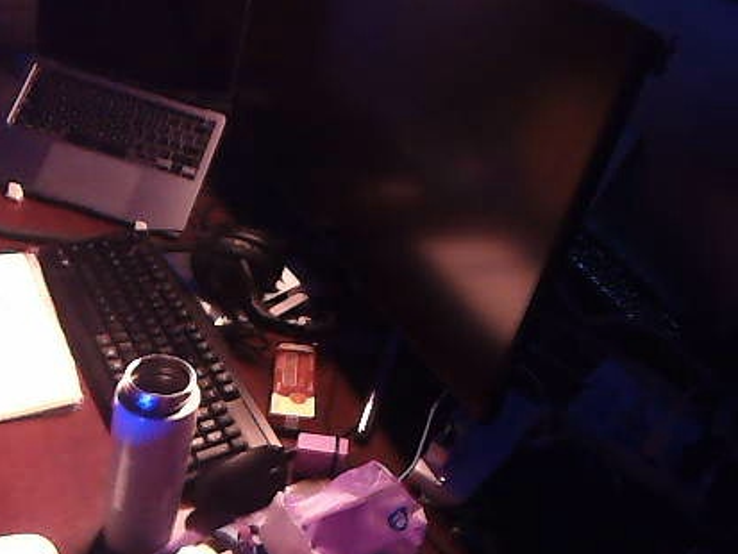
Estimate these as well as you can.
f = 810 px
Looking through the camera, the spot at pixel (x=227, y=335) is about 42 inches away.
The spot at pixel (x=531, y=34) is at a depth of 29 inches.
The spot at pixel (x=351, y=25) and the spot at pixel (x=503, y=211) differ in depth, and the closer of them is the spot at pixel (x=503, y=211).
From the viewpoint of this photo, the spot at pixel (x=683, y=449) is 40 inches away.
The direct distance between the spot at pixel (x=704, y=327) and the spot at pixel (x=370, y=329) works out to 21 inches.
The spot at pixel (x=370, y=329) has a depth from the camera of 44 inches.
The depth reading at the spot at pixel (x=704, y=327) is 49 inches.
